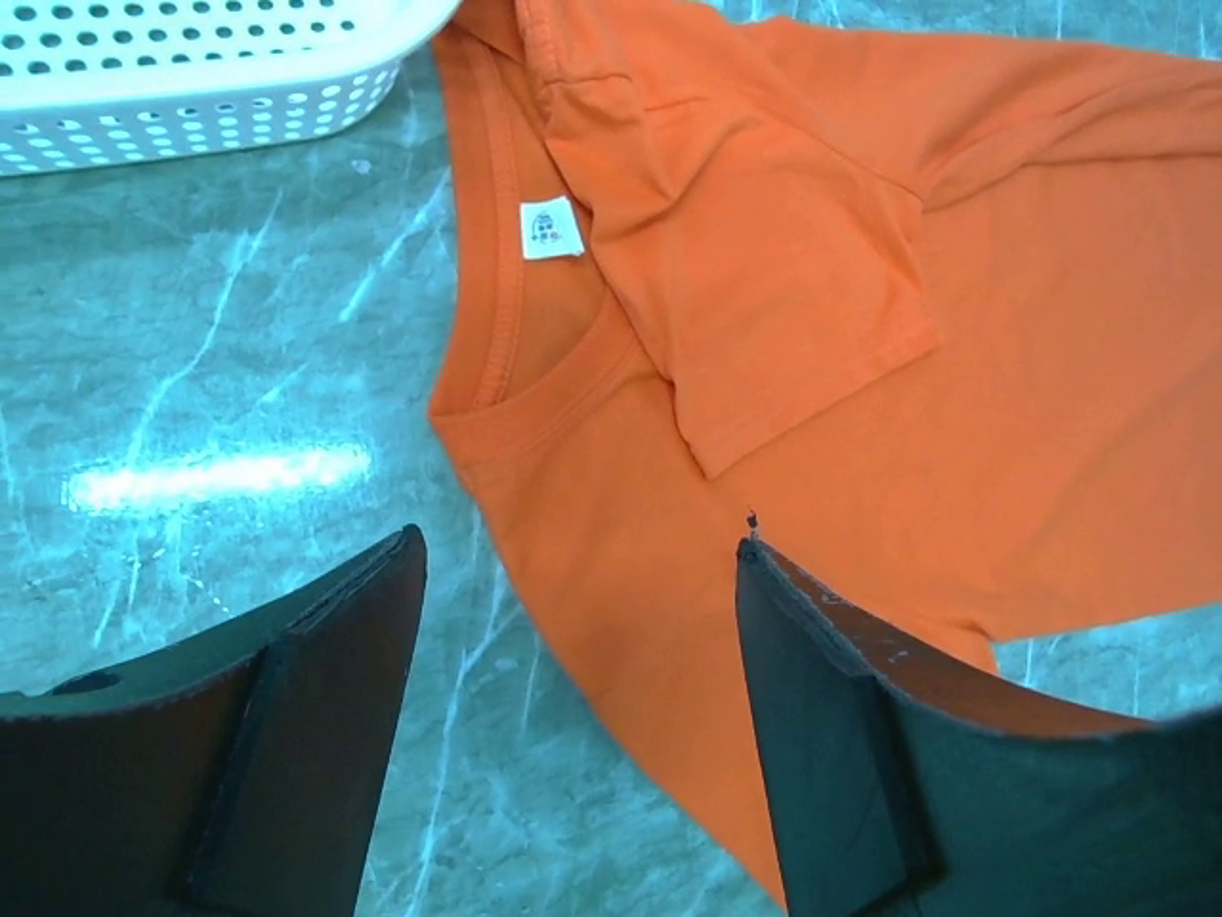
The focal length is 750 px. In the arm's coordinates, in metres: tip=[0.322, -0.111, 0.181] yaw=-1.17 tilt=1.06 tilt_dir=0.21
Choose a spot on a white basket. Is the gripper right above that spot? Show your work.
White basket: pixel (107, 81)
Spot straight below the gripper: (470, 562)
Gap right in the image ≈ -0.118 m
Gap up in the image ≈ 0.131 m
Image right, in the arm's axes = (cos(yaw), sin(yaw)) = (cos(-1.17), sin(-1.17)) = (0.390, -0.921)
Image up, in the arm's axes = (-sin(yaw), cos(yaw)) = (0.921, 0.390)
Move = gap right · image right + gap up · image up = -0.118 · (0.390, -0.921) + 0.131 · (0.921, 0.390) = (0.075, 0.160) m
Target = tip + move = (0.322, -0.111) + (0.075, 0.160) = (0.397, 0.049) m
Distance to move = √(0.075² + 0.160²) = 0.177 m
Lined up (within 0.02 m)? 0.177 ≥ 0.02, so no
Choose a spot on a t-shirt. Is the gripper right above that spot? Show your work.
T-shirt: pixel (875, 291)
Spot straight below the gripper: (470, 562)
Gap right in the image ≈ 0.196 m
Gap up in the image ≈ 0.137 m
Image right, in the arm's axes = (cos(yaw), sin(yaw)) = (cos(-1.17), sin(-1.17)) = (0.390, -0.921)
Image up, in the arm's axes = (-sin(yaw), cos(yaw)) = (0.921, 0.390)
Move = gap right · image right + gap up · image up = 0.196 · (0.390, -0.921) + 0.137 · (0.921, 0.390) = (0.203, -0.127) m
Target = tip + move = (0.322, -0.111) + (0.203, -0.127) = (0.525, -0.238) m
Distance to move = √(0.203² + (-0.127)²) = 0.239 m
Lined up (within 0.02 m)? 0.239 ≥ 0.02, so no
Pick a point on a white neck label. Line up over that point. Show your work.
White neck label: pixel (548, 220)
Spot straight below the gripper: (470, 562)
Gap right in the image ≈ 0.027 m
Gap up in the image ≈ 0.147 m
Image right, in the arm's axes = (cos(yaw), sin(yaw)) = (cos(-1.17), sin(-1.17)) = (0.390, -0.921)
Image up, in the arm's axes = (-sin(yaw), cos(yaw)) = (0.921, 0.390)
Move = gap right · image right + gap up · image up = 0.027 · (0.390, -0.921) + 0.147 · (0.921, 0.390) = (0.146, 0.032) m
Target = tip + move = (0.322, -0.111) + (0.146, 0.032) = (0.468, -0.079) m
Distance to move = √(0.146² + 0.032²) = 0.149 m
Lined up before the move (within 0.02 m)? 0.149 ≥ 0.02, so no
